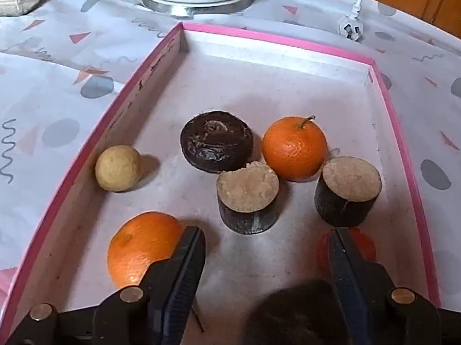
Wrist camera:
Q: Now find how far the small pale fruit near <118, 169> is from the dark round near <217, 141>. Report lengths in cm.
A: 5.9 cm
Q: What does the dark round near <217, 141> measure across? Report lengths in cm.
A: 4.3 cm
